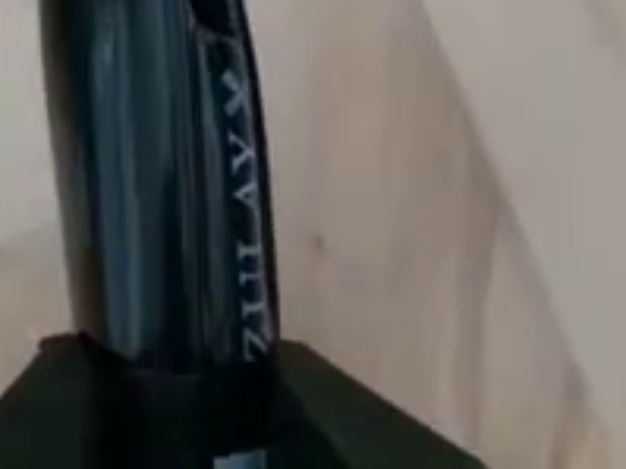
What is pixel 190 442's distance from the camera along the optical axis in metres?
0.093

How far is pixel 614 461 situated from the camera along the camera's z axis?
17.2 centimetres

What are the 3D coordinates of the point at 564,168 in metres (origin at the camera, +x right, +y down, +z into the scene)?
(0.039, -0.011, 0.175)

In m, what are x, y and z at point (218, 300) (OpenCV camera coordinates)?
(-0.009, 0.006, 0.094)

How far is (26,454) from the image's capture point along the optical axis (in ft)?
0.244

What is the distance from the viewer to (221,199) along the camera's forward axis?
0.095 meters

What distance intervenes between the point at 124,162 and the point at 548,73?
0.331 feet

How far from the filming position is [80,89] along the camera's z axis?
0.095 m

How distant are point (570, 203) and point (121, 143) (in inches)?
3.92

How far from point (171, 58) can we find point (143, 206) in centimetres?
1.4

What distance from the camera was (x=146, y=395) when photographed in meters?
0.092

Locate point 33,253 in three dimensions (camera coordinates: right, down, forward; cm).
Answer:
(-4.6, 0.3, 16.4)

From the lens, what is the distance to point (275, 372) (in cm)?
9.7

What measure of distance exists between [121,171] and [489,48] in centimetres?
9.7

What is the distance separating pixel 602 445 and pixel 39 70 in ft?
0.354

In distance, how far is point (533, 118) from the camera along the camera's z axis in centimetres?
17.5

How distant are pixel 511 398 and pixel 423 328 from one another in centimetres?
1.7

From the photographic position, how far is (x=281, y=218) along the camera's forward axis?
6.65 inches
